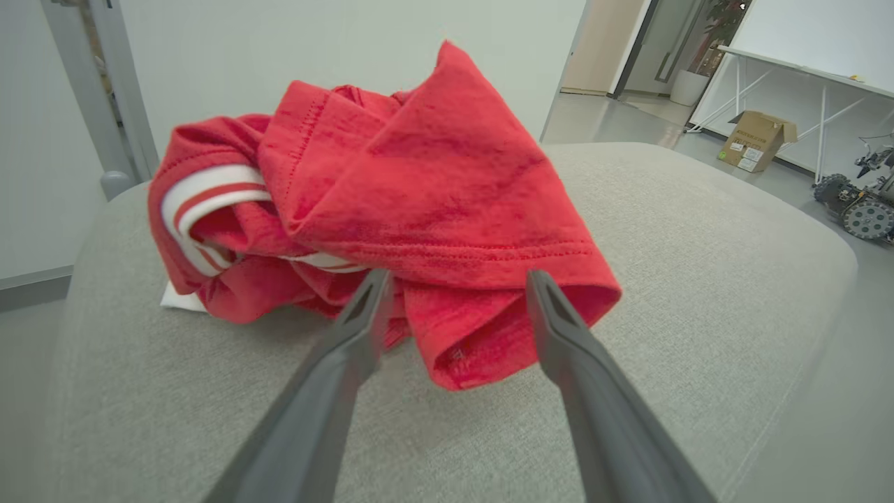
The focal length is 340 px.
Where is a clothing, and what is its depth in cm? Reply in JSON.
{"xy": [401, 182], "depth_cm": 13.7}
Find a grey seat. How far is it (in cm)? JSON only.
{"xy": [169, 376], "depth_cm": 18.4}
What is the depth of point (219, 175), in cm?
14.1
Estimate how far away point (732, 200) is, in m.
0.561
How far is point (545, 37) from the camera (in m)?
0.853
